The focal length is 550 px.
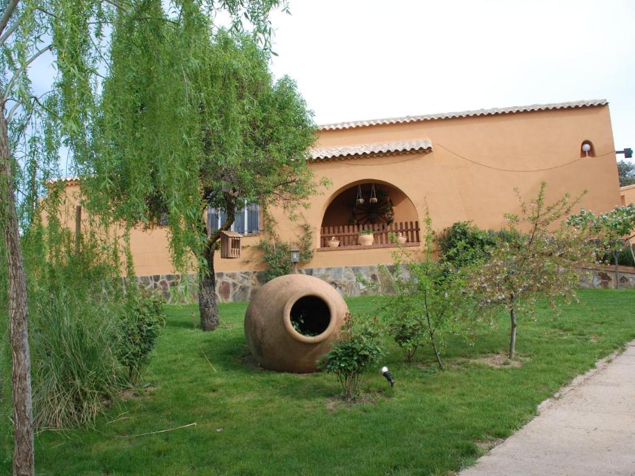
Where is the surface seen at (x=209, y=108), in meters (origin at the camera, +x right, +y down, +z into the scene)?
(-0.92, -1.11, 4.68)

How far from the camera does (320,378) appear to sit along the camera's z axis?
6.51 meters

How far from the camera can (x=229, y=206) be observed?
9.65m

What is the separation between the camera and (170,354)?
25.5ft

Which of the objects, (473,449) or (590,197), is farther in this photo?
(590,197)

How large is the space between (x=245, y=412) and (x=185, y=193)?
2.80 m

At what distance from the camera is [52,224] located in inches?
152

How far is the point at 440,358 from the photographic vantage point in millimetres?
7072

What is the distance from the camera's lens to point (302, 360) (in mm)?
6654

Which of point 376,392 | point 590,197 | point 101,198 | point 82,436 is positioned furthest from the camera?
point 590,197

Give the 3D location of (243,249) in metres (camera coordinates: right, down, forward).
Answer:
(-1.92, 0.29, 14.20)

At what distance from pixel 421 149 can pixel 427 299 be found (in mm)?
7977

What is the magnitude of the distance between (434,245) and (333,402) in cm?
859

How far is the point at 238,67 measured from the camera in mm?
4366

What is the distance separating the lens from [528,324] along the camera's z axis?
338 inches

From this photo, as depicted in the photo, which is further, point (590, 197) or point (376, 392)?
point (590, 197)

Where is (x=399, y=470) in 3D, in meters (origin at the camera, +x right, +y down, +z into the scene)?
(0.58, 1.66, 3.96)

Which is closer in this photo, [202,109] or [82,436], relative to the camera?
[82,436]

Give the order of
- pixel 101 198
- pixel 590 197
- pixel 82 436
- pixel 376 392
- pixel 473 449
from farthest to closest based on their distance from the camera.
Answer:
pixel 590 197, pixel 376 392, pixel 82 436, pixel 473 449, pixel 101 198

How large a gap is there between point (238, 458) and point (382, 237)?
413 inches

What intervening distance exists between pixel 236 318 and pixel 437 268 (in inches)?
189

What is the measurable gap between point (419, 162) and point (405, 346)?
8373 millimetres

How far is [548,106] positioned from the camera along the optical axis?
563 inches
